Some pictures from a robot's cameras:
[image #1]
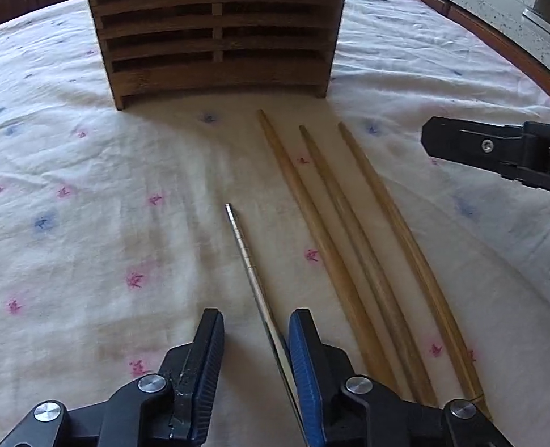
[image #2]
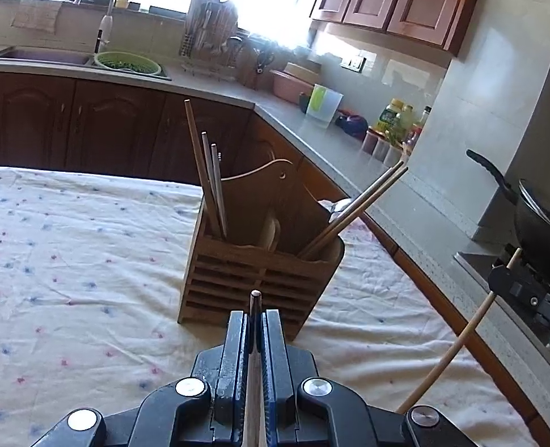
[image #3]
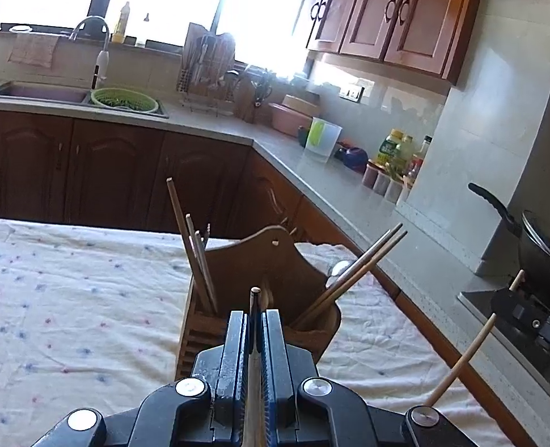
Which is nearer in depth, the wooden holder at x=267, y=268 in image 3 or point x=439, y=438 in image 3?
Point x=439, y=438 in image 3.
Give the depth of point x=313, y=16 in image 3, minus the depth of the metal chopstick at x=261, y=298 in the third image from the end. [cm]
142.4 centimetres.
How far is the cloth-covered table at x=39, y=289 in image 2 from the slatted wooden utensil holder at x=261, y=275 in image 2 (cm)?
About 24.4 centimetres.
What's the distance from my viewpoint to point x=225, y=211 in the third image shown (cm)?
About 150.8 centimetres.
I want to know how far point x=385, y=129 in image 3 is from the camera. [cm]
About 150.2 centimetres.
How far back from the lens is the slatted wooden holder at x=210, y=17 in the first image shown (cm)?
About 16.8 centimetres.
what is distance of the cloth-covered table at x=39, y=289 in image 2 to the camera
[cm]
About 31.5 centimetres.
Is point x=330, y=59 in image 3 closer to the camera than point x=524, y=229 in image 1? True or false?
False.
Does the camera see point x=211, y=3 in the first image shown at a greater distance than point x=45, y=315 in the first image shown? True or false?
True.
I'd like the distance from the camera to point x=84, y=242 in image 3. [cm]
About 50.6 centimetres.
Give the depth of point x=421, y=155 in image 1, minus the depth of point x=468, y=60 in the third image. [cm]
-68.0 centimetres.
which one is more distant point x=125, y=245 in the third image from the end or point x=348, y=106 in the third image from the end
Point x=348, y=106 in the third image from the end.
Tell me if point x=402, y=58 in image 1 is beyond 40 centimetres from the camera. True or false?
False.
